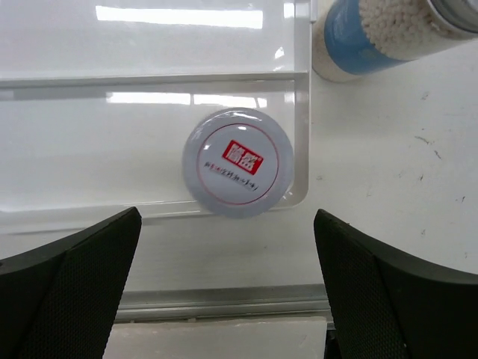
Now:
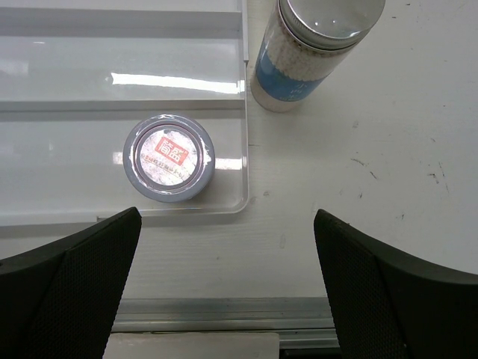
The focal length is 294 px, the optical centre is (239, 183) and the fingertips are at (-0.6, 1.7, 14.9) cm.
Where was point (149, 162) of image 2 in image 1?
[215, 172]
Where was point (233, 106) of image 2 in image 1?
[287, 76]
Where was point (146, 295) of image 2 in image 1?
[188, 286]
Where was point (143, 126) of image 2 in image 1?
[206, 125]
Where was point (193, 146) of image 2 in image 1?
[268, 151]
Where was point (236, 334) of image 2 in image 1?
[278, 318]
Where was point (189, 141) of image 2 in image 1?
[262, 144]
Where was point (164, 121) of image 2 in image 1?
[232, 121]
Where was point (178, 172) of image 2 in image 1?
[251, 183]
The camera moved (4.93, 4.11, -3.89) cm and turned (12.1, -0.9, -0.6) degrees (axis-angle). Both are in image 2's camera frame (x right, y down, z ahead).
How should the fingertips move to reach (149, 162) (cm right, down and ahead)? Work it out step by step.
In image 1: (215, 172)
Lens distortion: small
With the camera's turn undone = (215, 172) rotated by (-12.1, 0.9, 0.6) degrees = (219, 234)
Shift in y = 234 - 162 = 72 px
Pixels from centre = 234 - 183 = 51 px
Depth = (focal length × move down - pixels from centre × move ahead) / shift = (294 × 4.11 - 51 × (-3.89)) / 72 = (1208.34 - (-198.39)) / 72 = 1406.73 / 72 = 19.5 cm
Right of the camera = (x - centre x) × depth / focal length = (149 - 239) × 19.5 / 294 = -6.0 cm
Down from the camera = (y - centre y) × depth / focal length = (162 - 183) × 19.5 / 294 = -1.4 cm
Offset = (right, down, depth) - fingertips = (-6.0, -1.4, 19.5) - (-0.6, 1.7, 14.9) = (-5.4, -3.1, 4.6) cm
Would closing now pinch that exact spot? no
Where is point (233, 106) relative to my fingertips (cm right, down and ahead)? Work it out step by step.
In image 1: (287, 76)
Lens distortion: small
With the camera's turn undone = (287, 76) rotated by (-12.1, 0.9, 0.6) degrees = (290, 143)
Shift in x = 290 - 233 = 57 px
Pixels from centre = 290 - 239 = 51 px
Depth = (focal length × move right - pixels from centre × move ahead) / shift = (294 × 4.93 - 51 × (-3.89)) / 57 = (1449.42 - (-198.39)) / 57 = 1647.81 / 57 = 28.9 cm
Right of the camera = (x - centre x) × depth / focal length = (233 - 239) × 28.9 / 294 = -0.6 cm
Down from the camera = (y - centre y) × depth / focal length = (106 - 183) × 28.9 / 294 = -7.6 cm
Offset = (right, down, depth) - fingertips = (-0.6, -7.6, 28.9) - (-0.6, 1.7, 14.9) = (0.0, -9.3, 14.0) cm
Would closing now pinch that exact spot? no
